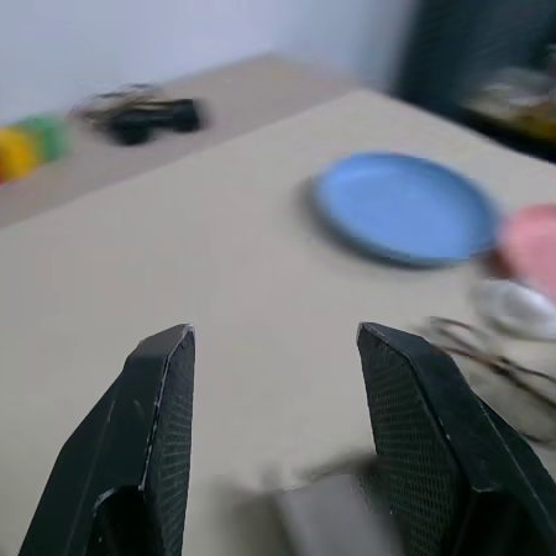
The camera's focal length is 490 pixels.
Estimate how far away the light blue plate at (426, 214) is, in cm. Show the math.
Real size ≈ 18.3 cm
Opposite edges: (317, 187), (495, 231)
Apparent size = √((495 - 317)² + (231 - 187)²) = 183 px
Distance from the camera = focal length · real size / apparent size = 490 · 18.3 / 183 = 49.0 cm
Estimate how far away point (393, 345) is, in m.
0.09
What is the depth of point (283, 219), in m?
0.50
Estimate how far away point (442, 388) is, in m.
0.07
